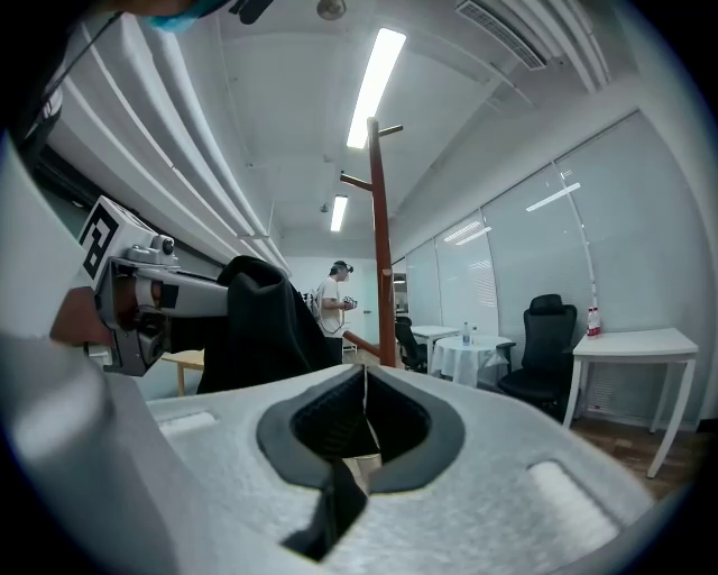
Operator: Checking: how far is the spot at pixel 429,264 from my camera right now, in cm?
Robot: 319.2 cm
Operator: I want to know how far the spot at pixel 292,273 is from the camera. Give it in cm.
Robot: 425.4 cm
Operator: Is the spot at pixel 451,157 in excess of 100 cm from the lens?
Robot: Yes
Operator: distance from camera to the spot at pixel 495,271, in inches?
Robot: 71.5 in
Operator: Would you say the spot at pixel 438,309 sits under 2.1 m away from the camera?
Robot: No
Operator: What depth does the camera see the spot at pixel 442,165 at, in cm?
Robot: 258.8 cm
